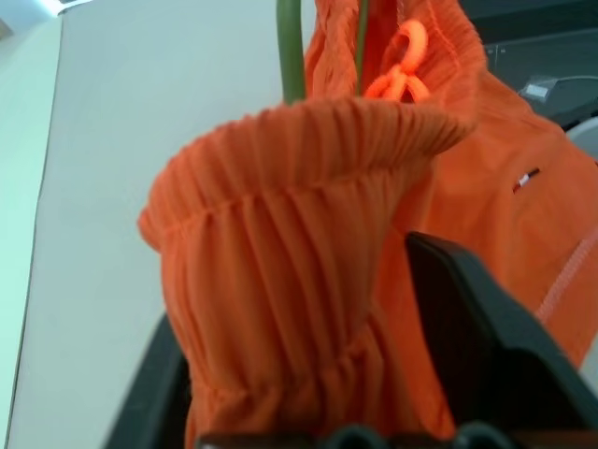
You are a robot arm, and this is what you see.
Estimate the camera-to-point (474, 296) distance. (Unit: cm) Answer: 6.6
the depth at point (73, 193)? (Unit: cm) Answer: 33.9
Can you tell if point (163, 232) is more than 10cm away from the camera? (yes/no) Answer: no
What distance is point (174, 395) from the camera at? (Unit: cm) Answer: 6.1
